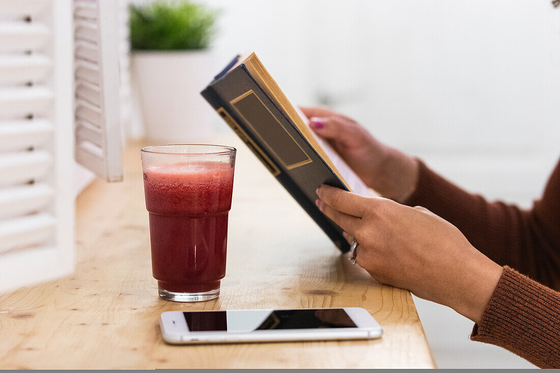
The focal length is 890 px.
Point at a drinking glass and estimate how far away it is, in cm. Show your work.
Position in the image: (189, 217)
Edge pixels: (188, 144), (189, 300)
Size in the image = sqrt((189 - 188)^2 + (300 - 144)^2) = 156 px
True size: about 10.8 cm
Distance from the camera = focal length * true size / size in the image = 890 * 10.8 / 156 = 61.6 cm
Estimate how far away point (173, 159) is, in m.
0.61
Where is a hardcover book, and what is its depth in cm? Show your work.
Position in the image: (281, 137)
Edge pixels: (224, 68), (348, 248)
Size in the image = sqrt((348 - 224)^2 + (248 - 68)^2) = 219 px
True size: about 16.7 cm
Distance from the camera = focal length * true size / size in the image = 890 * 16.7 / 219 = 67.9 cm
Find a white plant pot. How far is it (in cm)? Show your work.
Position in the image: (174, 94)
Edge pixels: (164, 51), (184, 142)
Size in the image = sqrt((184 - 164)^2 + (142 - 51)^2) = 93 px
True size: about 15.0 cm
Distance from the camera = focal length * true size / size in the image = 890 * 15.0 / 93 = 143.5 cm
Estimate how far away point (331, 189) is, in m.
0.69
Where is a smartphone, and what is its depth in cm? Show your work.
Position in the image: (267, 325)
Edge pixels: (161, 327), (378, 323)
Size in the image = sqrt((378 - 161)^2 + (327 - 323)^2) = 217 px
True size: about 13.8 cm
Distance from the camera = focal length * true size / size in the image = 890 * 13.8 / 217 = 56.6 cm
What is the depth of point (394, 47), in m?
1.80
